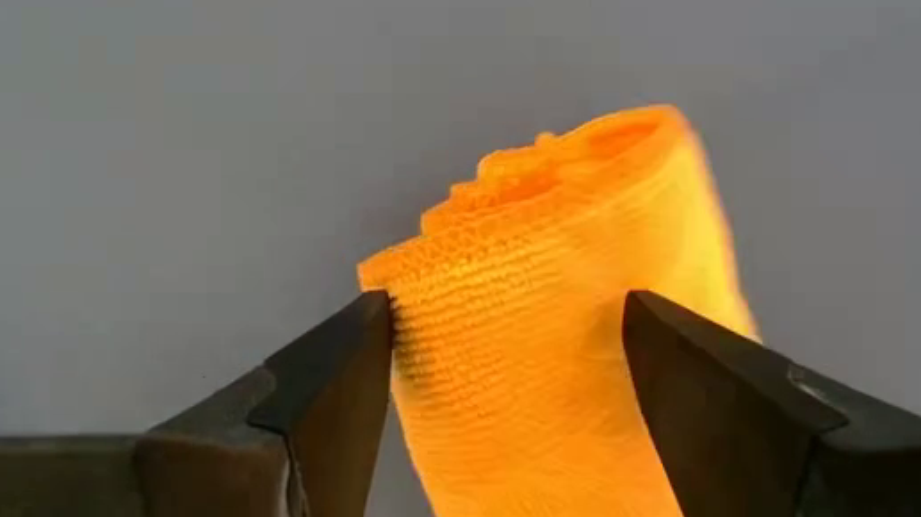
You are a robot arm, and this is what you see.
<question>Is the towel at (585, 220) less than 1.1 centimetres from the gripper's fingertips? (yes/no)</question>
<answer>no</answer>
